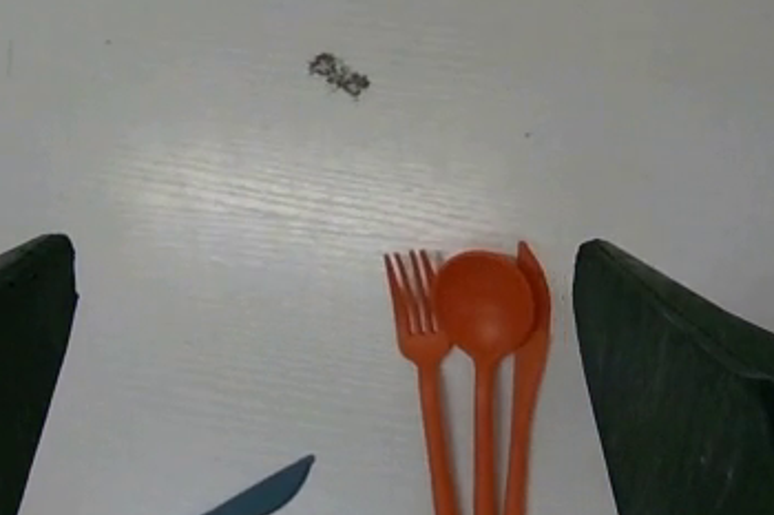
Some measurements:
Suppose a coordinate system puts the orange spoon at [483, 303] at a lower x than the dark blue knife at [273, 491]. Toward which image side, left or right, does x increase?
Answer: Left
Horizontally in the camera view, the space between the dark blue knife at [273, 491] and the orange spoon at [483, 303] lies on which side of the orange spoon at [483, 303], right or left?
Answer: Left
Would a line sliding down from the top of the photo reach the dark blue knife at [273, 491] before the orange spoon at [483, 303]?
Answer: No
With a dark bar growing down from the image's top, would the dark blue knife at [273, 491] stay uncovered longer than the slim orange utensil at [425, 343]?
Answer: Yes
